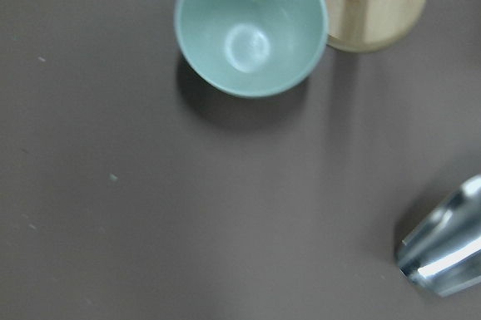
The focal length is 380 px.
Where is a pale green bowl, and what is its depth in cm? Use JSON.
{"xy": [252, 47], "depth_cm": 35.3}
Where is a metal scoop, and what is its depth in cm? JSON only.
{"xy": [474, 237], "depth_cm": 35.8}
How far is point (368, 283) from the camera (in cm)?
38.9
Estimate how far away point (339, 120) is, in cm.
38.2
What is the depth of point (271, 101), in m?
0.377
